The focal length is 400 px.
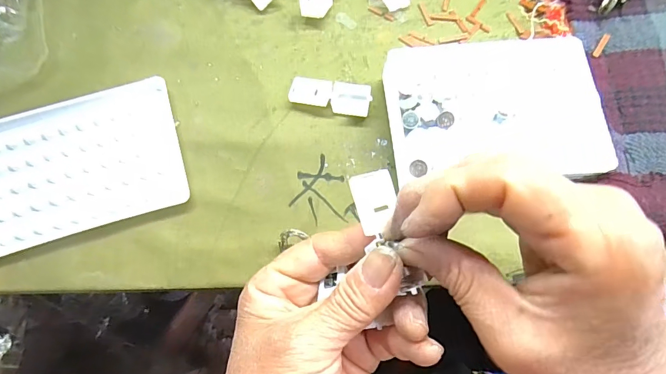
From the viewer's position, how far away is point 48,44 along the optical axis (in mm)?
297

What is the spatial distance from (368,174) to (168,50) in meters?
0.205

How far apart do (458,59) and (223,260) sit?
206 mm

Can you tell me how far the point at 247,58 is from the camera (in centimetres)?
29.2

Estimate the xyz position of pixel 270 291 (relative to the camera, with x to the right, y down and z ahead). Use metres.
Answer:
(-0.029, 0.050, 0.188)

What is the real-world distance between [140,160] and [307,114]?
0.117 meters

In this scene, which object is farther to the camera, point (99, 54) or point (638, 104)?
point (99, 54)

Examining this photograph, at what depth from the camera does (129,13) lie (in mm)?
309

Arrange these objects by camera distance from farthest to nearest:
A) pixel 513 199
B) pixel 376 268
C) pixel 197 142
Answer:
pixel 197 142
pixel 376 268
pixel 513 199

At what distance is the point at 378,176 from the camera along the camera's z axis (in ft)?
0.598

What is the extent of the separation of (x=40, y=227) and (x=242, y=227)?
0.417 feet

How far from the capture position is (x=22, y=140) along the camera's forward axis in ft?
0.887

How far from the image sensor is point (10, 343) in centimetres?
27.9

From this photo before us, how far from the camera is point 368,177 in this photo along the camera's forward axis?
181 millimetres

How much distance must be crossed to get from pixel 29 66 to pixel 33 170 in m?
0.083

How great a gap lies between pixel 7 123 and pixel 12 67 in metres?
0.043

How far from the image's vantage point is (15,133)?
0.273m

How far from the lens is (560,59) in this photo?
0.266m

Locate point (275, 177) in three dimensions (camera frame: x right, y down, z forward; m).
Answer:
(-0.038, -0.006, 0.265)

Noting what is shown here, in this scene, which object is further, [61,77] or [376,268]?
[61,77]

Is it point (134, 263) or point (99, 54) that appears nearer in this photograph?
point (134, 263)

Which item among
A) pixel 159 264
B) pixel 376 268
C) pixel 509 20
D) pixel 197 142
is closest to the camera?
pixel 376 268

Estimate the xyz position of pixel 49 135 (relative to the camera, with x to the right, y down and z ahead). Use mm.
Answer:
(-193, -35, 271)
